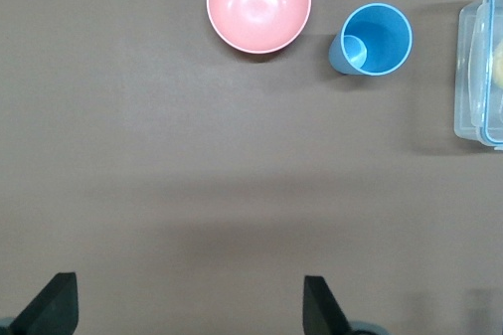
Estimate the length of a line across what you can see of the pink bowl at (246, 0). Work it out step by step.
Physical size ≈ 13.6 cm
Opposite edges: (207, 0), (310, 0)
Size in pixels = 310 - 207 = 103 px
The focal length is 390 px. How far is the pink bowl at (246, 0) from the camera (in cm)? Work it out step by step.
Depth = focal length * physical size / size in pixels = 390 * 13.6 / 103 = 51.5 cm
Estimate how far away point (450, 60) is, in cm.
54.7
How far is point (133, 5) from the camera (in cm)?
54.6
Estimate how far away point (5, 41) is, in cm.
55.2
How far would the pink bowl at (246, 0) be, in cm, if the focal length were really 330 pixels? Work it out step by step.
Depth = focal length * physical size / size in pixels = 330 * 13.6 / 103 = 43.6 cm
